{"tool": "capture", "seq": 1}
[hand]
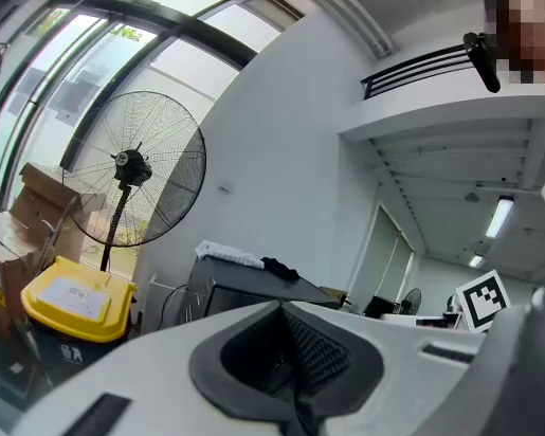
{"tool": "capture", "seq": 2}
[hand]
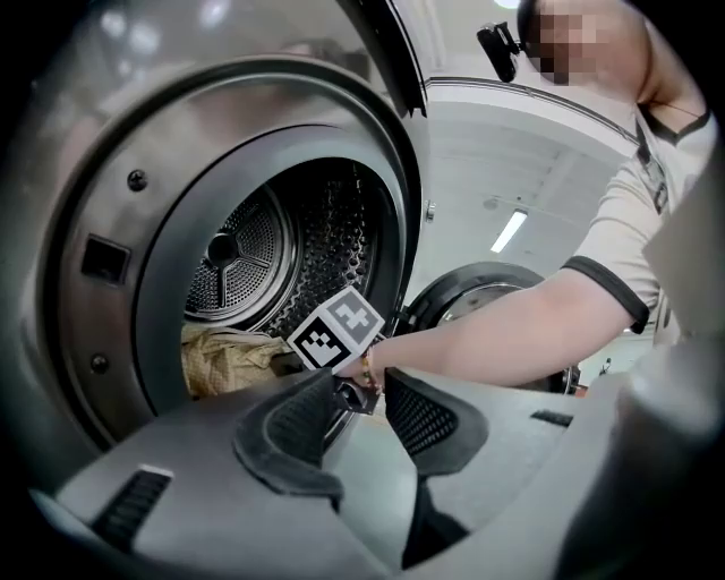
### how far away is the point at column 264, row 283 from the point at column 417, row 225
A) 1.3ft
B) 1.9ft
B)

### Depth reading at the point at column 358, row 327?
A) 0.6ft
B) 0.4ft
A)

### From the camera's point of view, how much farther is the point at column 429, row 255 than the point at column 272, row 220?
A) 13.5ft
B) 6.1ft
A)

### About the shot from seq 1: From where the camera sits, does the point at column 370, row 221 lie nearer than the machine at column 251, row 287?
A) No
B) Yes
A)

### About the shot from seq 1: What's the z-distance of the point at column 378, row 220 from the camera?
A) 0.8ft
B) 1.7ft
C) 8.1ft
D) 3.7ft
C)

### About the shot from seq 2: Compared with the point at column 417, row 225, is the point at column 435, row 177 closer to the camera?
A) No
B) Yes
A)

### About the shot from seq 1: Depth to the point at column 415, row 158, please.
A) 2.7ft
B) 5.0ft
B)

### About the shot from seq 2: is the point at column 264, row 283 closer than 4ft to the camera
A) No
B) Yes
B)

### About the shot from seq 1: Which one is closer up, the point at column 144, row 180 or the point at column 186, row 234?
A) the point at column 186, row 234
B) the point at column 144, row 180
B)

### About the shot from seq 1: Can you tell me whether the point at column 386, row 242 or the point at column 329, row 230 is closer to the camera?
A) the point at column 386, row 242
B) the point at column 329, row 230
B)

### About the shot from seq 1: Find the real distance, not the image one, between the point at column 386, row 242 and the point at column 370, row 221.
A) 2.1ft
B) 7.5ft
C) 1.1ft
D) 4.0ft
D)

